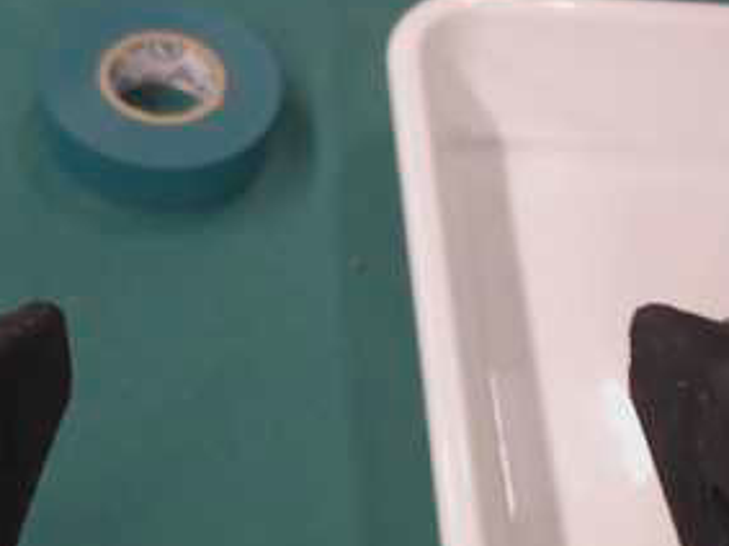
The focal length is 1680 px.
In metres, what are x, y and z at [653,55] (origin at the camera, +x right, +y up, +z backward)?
(0.086, 0.065, -0.497)

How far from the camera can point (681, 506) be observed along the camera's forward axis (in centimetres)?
13.9

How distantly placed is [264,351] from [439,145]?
8.3 centimetres

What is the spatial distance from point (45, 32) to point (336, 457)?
16.7 centimetres

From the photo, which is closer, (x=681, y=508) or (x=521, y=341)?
(x=681, y=508)

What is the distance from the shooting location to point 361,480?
0.427 m

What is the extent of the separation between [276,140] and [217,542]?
13.4cm

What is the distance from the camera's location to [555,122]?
0.506 m

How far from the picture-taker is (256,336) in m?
0.449

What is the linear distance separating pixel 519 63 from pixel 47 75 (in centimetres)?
13.6

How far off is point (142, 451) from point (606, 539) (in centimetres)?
12.0

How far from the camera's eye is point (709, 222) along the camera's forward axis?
0.501 m

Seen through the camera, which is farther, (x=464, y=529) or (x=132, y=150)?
(x=132, y=150)

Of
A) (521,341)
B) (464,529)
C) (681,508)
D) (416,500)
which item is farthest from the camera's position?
(521,341)

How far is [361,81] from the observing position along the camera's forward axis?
20.22 inches

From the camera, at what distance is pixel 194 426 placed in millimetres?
429

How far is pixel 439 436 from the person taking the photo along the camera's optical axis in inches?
15.45

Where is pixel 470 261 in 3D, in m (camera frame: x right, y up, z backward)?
(0.030, 0.003, -0.475)

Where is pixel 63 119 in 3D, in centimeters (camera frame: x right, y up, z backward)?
(-8.3, 4.2, -46.1)

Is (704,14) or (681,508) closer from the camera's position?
(681,508)

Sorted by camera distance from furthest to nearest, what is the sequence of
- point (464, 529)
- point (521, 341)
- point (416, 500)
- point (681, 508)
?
point (521, 341) > point (416, 500) > point (464, 529) > point (681, 508)

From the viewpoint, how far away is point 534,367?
45.7cm

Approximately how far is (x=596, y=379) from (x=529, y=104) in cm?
9.2
